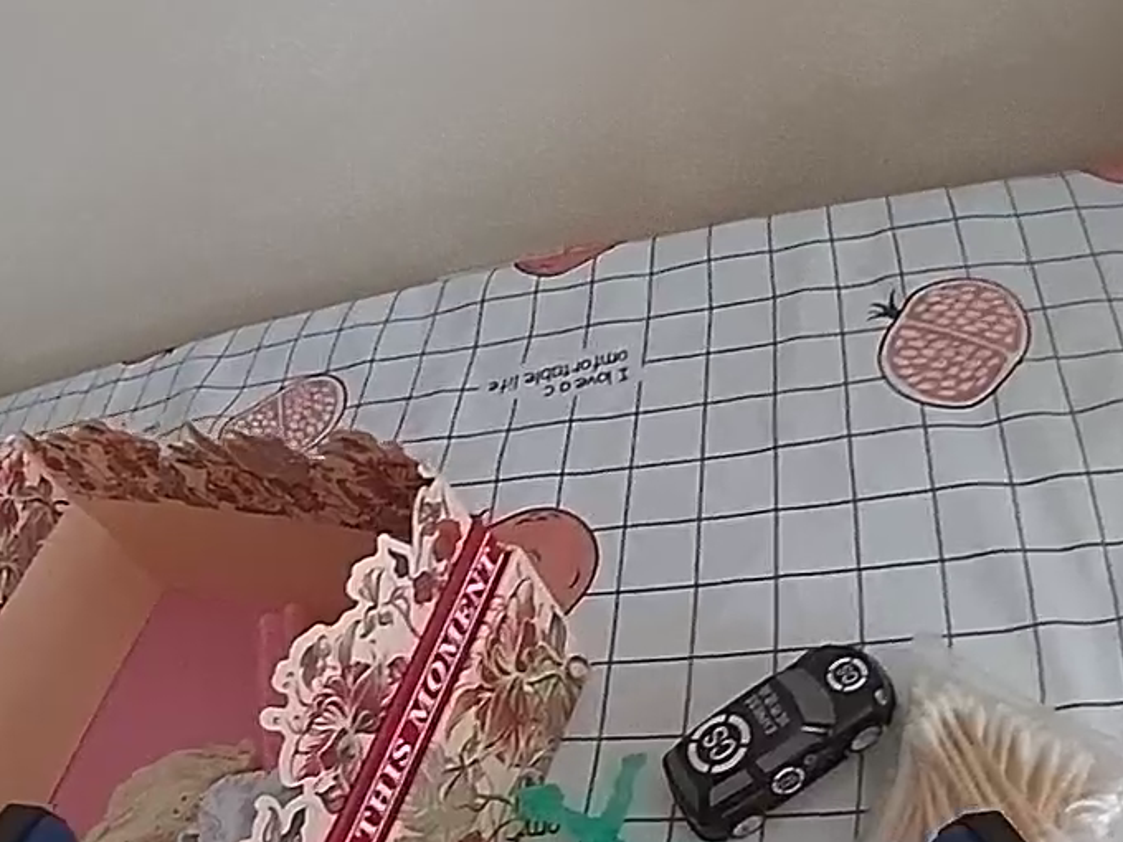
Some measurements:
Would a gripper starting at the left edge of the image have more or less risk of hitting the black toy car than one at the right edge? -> less
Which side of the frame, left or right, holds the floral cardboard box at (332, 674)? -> left
